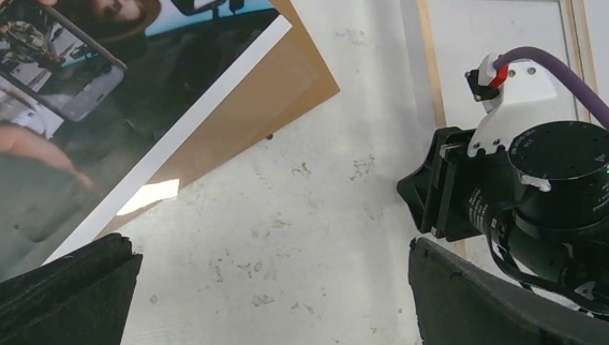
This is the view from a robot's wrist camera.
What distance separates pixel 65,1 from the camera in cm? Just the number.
39.2
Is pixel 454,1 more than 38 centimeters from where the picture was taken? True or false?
True
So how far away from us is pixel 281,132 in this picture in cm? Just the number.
46.6
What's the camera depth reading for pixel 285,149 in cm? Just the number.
46.6
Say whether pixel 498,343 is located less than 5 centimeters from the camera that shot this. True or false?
False
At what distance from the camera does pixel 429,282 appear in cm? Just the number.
12.8
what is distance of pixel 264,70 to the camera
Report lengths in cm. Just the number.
46.1
